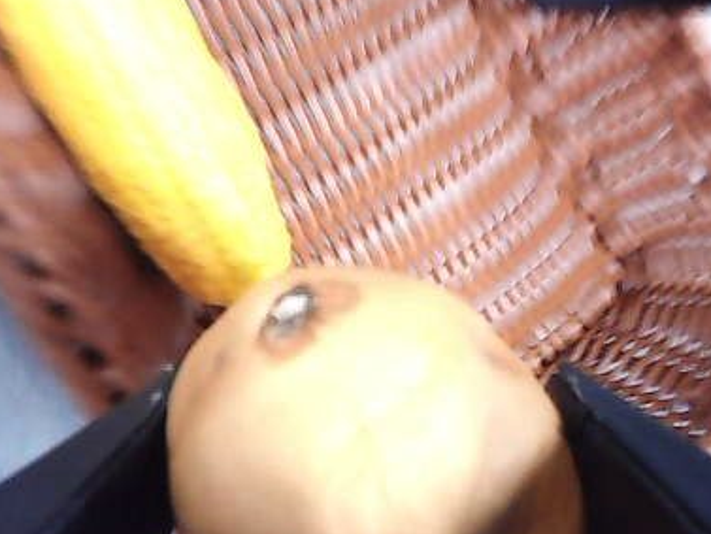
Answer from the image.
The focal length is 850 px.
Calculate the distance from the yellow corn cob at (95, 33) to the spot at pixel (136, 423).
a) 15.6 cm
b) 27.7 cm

a)

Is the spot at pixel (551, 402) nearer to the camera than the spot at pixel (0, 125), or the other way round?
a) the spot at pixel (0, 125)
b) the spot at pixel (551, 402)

b)

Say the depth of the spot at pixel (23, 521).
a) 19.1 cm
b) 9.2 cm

b)

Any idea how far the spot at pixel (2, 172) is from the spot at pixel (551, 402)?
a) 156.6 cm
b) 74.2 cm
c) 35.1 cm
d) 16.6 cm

d)

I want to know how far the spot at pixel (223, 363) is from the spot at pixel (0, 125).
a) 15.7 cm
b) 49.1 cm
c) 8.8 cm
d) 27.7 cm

a)

